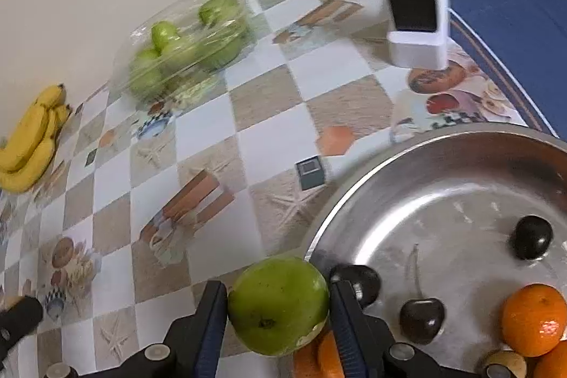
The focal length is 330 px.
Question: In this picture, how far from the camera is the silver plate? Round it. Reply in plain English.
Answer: The z-distance from the camera to the silver plate is 0.19 m.

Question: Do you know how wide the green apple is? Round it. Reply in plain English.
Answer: The estimated width of the green apple is 0.04 m.

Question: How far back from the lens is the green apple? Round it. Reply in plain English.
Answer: The distance between the lens and the green apple is 0.11 m.

